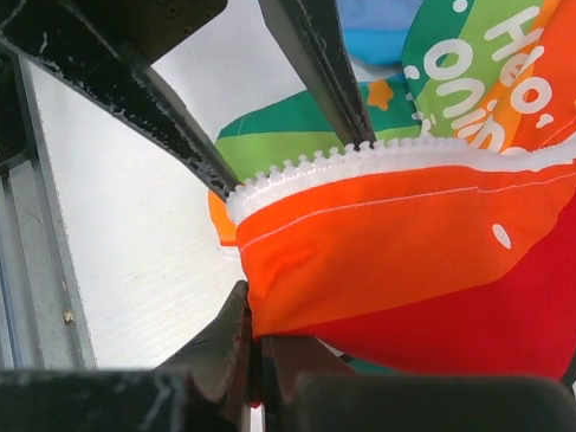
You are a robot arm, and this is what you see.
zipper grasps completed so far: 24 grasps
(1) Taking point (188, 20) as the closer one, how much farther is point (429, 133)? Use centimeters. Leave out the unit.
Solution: 10.7
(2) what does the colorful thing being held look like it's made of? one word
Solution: fabric
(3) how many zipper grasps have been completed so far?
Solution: 24 grasps
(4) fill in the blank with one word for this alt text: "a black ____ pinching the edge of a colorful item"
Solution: gripper
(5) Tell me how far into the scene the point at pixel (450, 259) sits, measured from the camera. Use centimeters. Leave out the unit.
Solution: 11.0
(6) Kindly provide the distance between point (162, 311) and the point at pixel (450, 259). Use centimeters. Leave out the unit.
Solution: 22.8
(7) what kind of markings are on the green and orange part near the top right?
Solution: it has white lettering and white dots printed on it.
